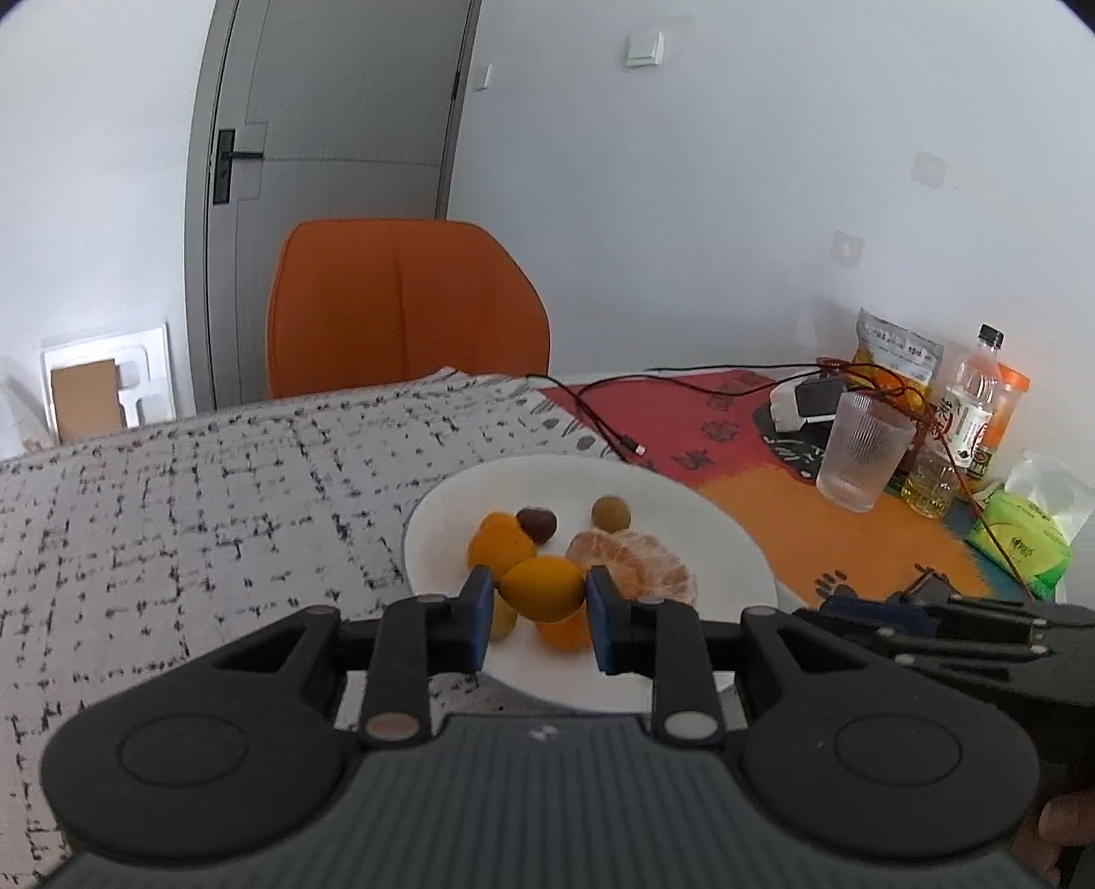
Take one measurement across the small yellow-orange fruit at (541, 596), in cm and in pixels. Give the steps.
Actual span ≈ 2.0 cm
Edges: (541, 556), (541, 623)
Span in pixels = 623 - 556 = 67 px
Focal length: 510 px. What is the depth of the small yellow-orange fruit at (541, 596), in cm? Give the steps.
Distance from the camera = focal length · actual span / span in pixels = 510 · 2.0 / 67 = 15.2 cm
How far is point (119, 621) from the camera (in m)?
0.192
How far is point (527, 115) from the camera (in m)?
1.205
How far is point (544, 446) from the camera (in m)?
0.446
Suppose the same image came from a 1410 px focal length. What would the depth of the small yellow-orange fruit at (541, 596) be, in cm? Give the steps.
Distance from the camera = focal length · actual span / span in pixels = 1410 · 2.0 / 67 = 42.1 cm
